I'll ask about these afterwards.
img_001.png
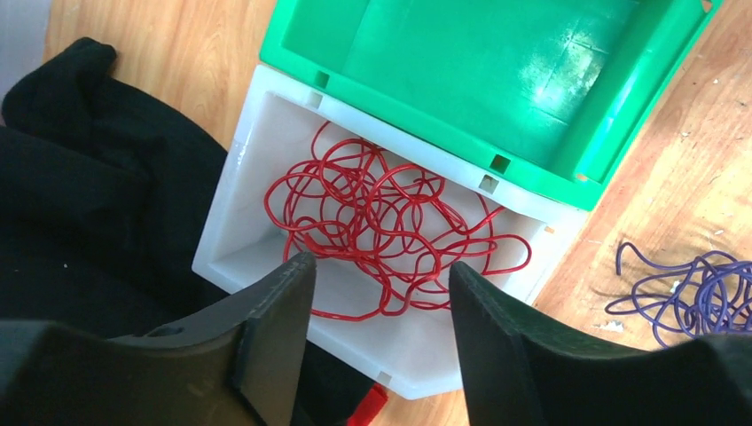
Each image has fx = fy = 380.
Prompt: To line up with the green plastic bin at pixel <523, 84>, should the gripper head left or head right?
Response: Right.

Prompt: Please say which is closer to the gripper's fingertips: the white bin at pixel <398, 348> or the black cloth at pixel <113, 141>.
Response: The white bin.

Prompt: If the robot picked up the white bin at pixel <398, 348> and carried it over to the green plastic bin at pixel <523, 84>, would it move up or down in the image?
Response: Up.

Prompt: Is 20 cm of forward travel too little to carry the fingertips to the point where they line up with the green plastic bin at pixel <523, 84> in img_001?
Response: No.

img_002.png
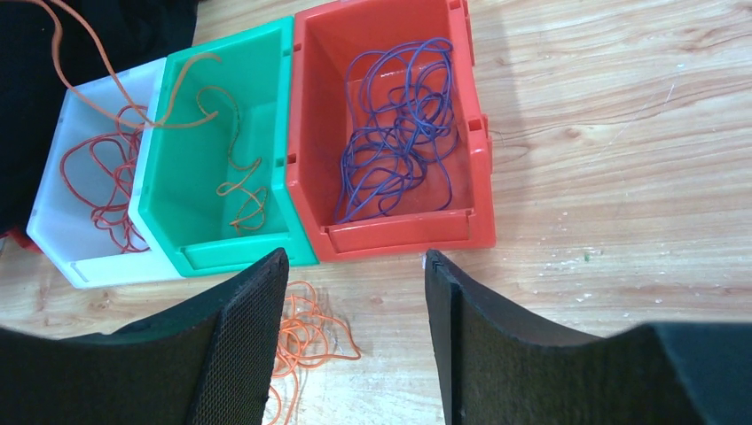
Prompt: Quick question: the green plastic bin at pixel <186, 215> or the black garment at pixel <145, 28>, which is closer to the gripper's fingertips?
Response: The green plastic bin.

